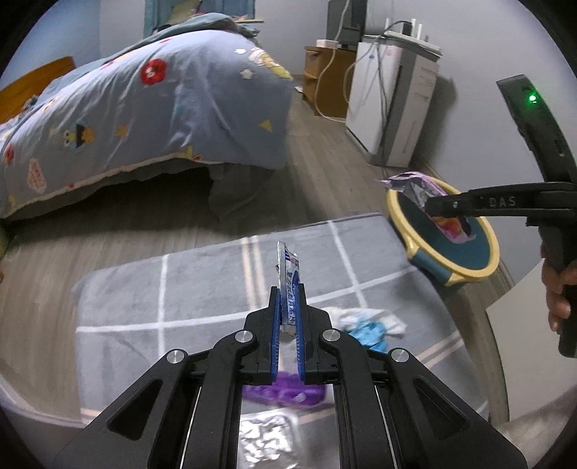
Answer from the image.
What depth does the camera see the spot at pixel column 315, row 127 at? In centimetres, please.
116.8

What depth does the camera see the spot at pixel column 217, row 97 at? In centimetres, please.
41.1

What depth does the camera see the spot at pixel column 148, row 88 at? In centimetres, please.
36.8

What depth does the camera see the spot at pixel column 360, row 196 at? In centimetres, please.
76.4

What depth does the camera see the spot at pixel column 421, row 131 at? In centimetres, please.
84.8

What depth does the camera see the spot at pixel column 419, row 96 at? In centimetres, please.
66.3

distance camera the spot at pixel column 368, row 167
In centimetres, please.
90.5

